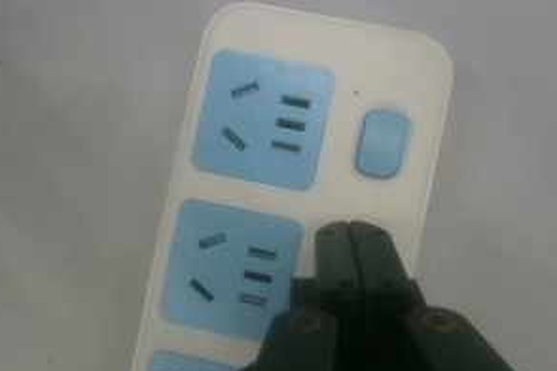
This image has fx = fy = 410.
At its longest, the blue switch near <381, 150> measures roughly 0.7 inches.
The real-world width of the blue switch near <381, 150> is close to 0.4 inches.
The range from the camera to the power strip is 4.3 inches.
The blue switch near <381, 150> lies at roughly 4.1 inches from the camera.
